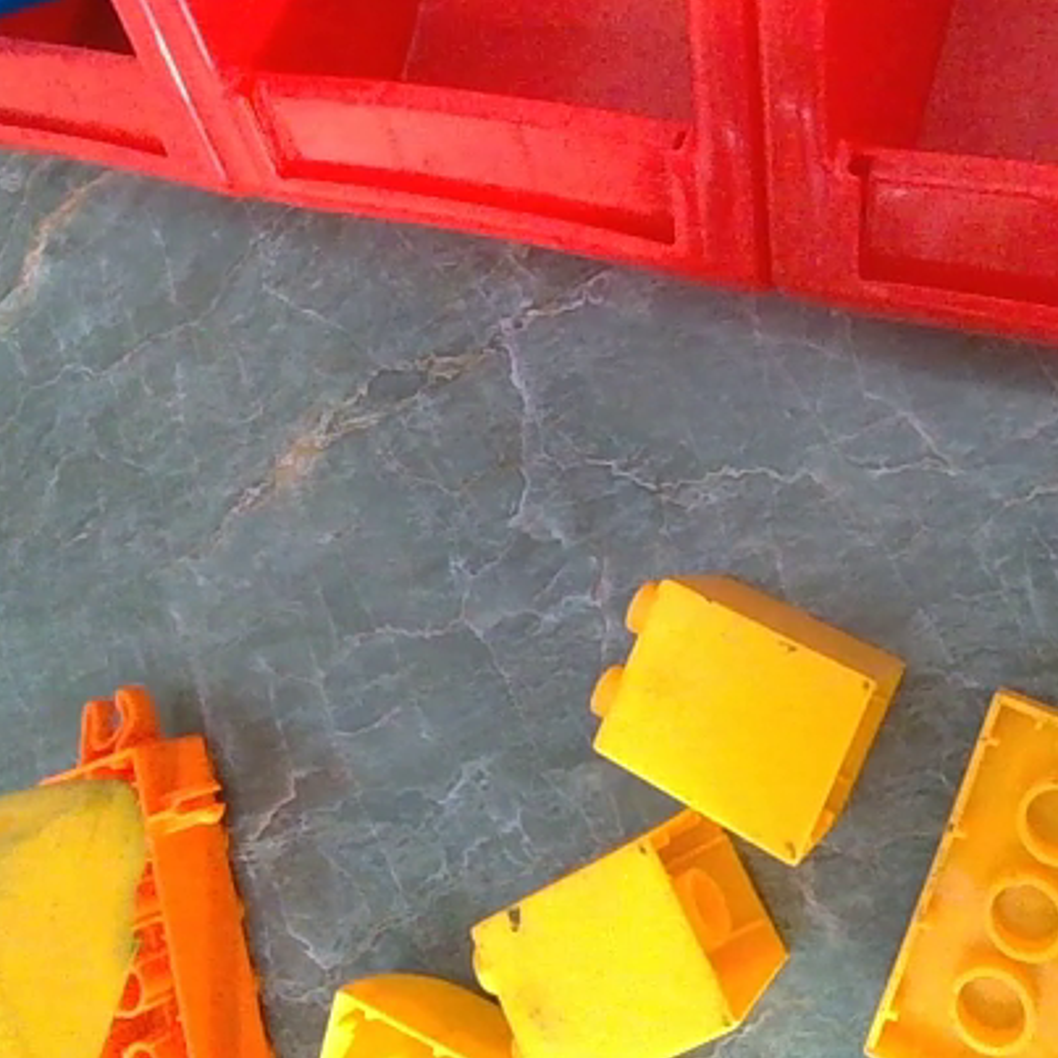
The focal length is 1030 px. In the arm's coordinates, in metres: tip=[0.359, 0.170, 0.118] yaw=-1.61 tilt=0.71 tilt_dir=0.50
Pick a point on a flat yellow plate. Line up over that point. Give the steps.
Flat yellow plate: at (1030, 914)
Spot straight below the gripper: (846, 735)
Gap right in the picture ≈ 0.024 m
Gap up in the picture ≈ -0.029 m
Picture right, in the arm's axes = (cos(yaw), sin(yaw)) = (cos(-1.61), sin(-1.61)) = (-0.039, -0.999)
Picture up, in the arm's axes = (-sin(yaw), cos(yaw)) = (0.999, -0.039)
Move = gap right * picture right + gap up * picture up = 0.024 * (-0.039, -0.999) + (-0.029) * (0.999, -0.039) = (-0.030, -0.023) m
Target = tip + move = (0.359, 0.170) + (-0.030, -0.023) = (0.329, 0.147) m
Distance to move = sqrt((-0.030)^2 + (-0.023)^2) = 0.038 m
Lined up already (within 0.02 m)? 0.038 >= 0.02, so no
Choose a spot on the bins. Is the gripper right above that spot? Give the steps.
Bins: at (492, 153)
Spot straight below the gripper: (846, 735)
Gap right in the picture ≈ -0.057 m
Gap up in the picture ≈ 0.098 m
Picture right, in the arm's axes = (cos(yaw), sin(yaw)) = (cos(-1.61), sin(-1.61)) = (-0.039, -0.999)
Picture up, in the arm's axes = (-sin(yaw), cos(yaw)) = (0.999, -0.039)
Move = gap right * picture right + gap up * picture up = -0.057 * (-0.039, -0.999) + 0.098 * (0.999, -0.039) = (0.100, 0.053) m
Target = tip + move = (0.359, 0.170) + (0.100, 0.053) = (0.459, 0.223) m
Distance to move = sqrt(0.100^2 + 0.053^2) = 0.113 m
Lined up (within 0.02 m)? 0.113 >= 0.02, so no
